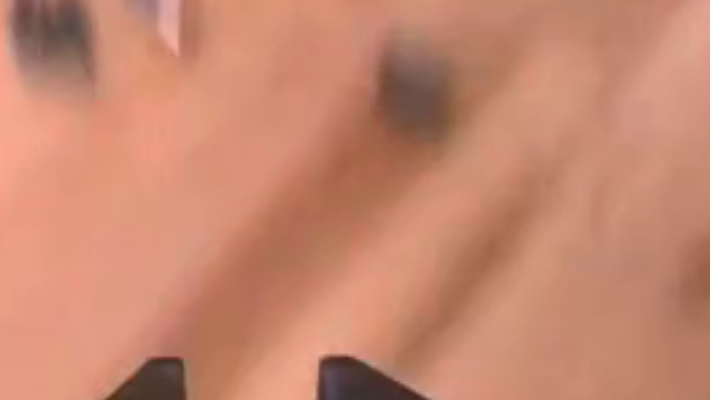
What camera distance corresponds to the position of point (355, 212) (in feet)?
1.152

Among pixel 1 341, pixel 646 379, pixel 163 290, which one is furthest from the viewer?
pixel 646 379

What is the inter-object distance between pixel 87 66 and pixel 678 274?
0.829 feet

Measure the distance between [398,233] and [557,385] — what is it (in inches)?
3.17

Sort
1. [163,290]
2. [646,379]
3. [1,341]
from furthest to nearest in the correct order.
[646,379] > [163,290] > [1,341]

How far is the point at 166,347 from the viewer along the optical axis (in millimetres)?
302

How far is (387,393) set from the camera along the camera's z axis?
9.5cm

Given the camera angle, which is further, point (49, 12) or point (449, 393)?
point (49, 12)

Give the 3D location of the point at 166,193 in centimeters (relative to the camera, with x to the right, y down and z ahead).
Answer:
(-7.3, -0.3, 33.2)

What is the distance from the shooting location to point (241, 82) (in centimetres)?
36.7

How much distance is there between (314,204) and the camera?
13.68 inches

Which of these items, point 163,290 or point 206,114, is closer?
point 163,290

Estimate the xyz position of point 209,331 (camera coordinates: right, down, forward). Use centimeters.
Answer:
(-5.3, 4.7, 30.9)

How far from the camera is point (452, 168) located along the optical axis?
374mm

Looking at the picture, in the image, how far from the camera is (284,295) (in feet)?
1.065

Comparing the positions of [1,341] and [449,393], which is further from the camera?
[449,393]

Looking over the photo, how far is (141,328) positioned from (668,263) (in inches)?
8.39

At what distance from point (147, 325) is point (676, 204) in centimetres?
22.8

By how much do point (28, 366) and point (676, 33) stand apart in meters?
0.333

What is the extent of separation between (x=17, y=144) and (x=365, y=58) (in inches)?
6.08

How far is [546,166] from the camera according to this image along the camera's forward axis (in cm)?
38.7

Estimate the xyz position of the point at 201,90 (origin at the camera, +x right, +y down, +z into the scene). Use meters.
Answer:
(-0.064, -0.045, 0.360)

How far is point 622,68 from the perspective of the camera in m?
0.427
